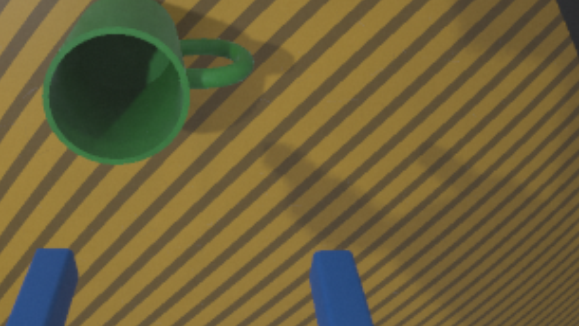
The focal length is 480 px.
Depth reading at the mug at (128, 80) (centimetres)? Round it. about 29 cm
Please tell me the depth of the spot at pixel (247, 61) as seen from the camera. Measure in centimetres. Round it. about 23 cm
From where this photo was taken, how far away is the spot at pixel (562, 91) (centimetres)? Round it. about 39 cm
